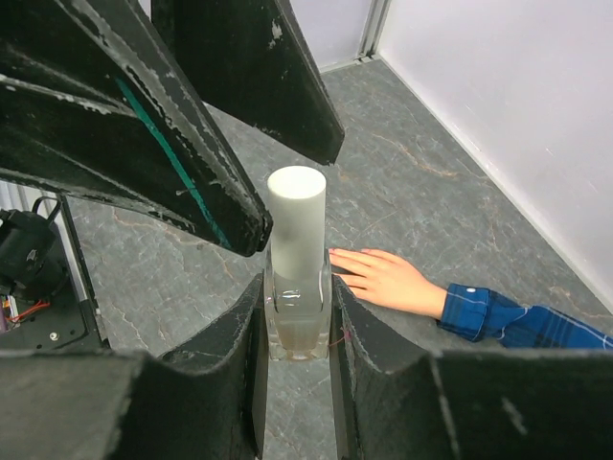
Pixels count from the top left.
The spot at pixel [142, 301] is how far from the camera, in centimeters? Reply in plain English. The range from the camera to the spot at pixel [142, 301] is 52.4 cm.
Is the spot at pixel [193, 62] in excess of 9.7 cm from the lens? Yes
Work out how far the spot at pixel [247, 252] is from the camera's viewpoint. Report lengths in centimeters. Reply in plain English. Seen from the camera, the spot at pixel [247, 252] lies at a depth of 8.9 cm.
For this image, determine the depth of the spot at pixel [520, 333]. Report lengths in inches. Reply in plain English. From the lens, the spot at pixel [520, 333] is about 20.2 in away.
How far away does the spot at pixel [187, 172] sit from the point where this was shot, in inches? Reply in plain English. The distance from the camera to the spot at pixel [187, 172] is 3.1 in.
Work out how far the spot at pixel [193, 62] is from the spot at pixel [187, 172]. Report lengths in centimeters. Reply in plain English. The real-world distance between the spot at pixel [193, 62] and the spot at pixel [187, 172] is approximately 6.7 cm.
